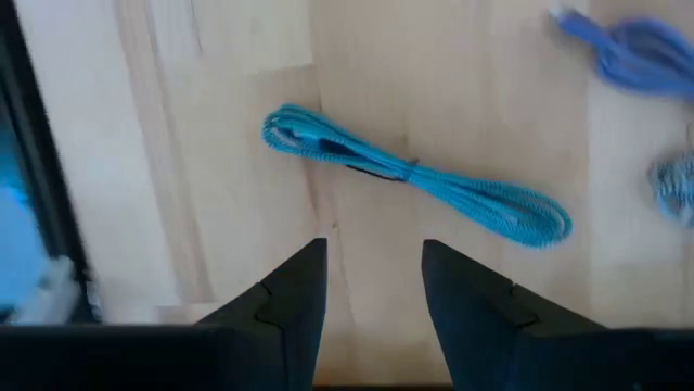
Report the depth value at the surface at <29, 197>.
~23.4 centimetres.
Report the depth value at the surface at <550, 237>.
~18.3 centimetres.
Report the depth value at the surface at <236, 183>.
~21.4 centimetres.
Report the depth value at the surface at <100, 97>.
~21.8 centimetres.
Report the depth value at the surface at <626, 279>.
~19.0 centimetres.
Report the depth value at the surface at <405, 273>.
~20.8 centimetres.
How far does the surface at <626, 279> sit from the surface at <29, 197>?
~37.1 centimetres.
